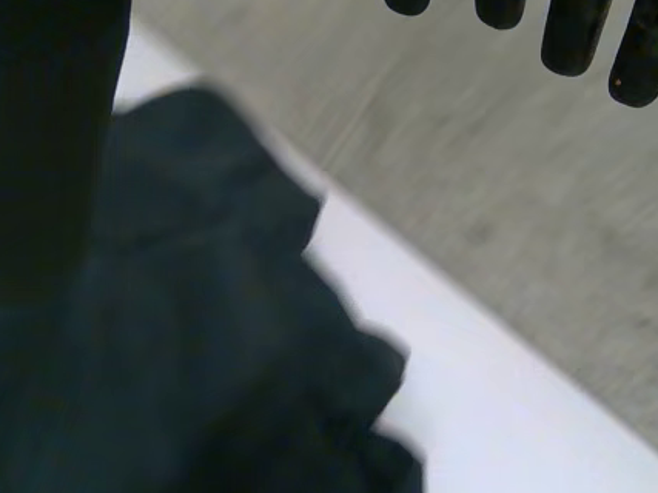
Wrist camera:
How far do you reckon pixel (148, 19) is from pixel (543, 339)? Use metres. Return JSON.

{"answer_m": 0.669}

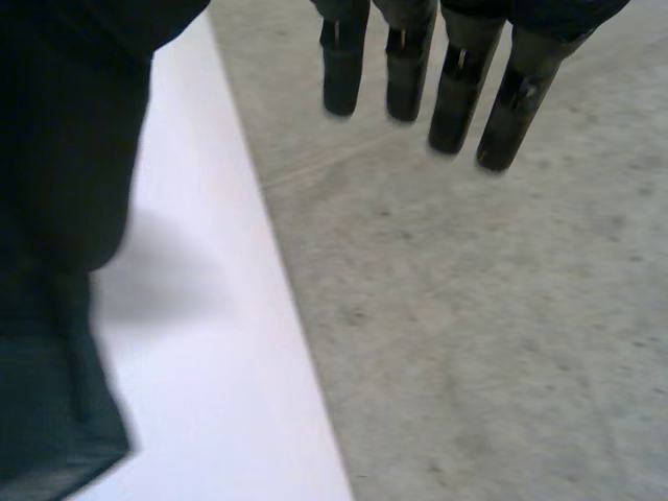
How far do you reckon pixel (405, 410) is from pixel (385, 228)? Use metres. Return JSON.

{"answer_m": 0.228}

